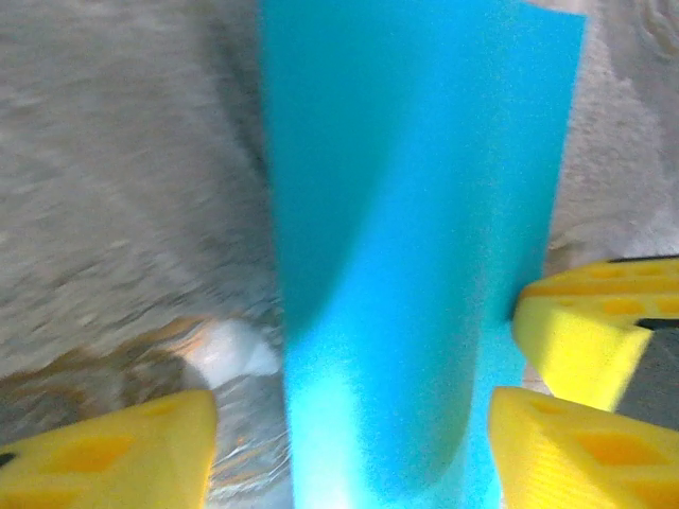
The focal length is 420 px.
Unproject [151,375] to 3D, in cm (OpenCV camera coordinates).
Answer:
(-4.0, 2.5, 8.5)

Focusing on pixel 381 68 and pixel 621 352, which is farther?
pixel 621 352

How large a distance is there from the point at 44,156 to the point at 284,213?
0.039 metres

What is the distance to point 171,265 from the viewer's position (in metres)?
0.079

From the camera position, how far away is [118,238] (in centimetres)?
7.3

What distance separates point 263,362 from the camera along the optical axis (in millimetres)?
97

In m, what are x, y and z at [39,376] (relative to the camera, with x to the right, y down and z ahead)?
(-0.055, 0.022, 0.074)

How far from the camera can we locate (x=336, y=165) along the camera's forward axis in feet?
0.230

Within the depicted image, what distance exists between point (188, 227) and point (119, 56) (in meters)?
0.030

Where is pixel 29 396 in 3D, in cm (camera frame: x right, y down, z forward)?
(-5.7, 2.5, 7.4)

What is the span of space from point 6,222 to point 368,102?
0.060 m

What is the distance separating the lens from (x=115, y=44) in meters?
0.064

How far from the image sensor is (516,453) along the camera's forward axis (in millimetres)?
79

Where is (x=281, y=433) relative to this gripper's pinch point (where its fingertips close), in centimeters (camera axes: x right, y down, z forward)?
(-1.8, 1.1, 1.5)

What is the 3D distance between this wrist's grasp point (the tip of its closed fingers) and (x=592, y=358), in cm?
6.6

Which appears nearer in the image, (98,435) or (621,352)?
(98,435)

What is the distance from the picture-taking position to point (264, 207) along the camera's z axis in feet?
0.279

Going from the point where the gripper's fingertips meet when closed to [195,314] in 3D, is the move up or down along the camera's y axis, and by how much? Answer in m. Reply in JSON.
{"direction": "up", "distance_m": 0.023}

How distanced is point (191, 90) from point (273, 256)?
0.117ft

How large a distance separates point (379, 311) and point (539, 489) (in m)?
0.041

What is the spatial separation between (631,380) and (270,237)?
0.094m

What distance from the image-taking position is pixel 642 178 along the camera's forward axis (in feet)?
0.512

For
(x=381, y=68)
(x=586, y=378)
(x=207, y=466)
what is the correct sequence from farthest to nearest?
(x=586, y=378), (x=207, y=466), (x=381, y=68)

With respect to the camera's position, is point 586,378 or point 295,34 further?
point 586,378

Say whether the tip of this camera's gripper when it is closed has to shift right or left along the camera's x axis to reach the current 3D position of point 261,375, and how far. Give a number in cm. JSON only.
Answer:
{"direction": "left", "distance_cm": 2.1}

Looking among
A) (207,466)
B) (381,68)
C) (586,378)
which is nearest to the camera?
(381,68)

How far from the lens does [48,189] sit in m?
0.066
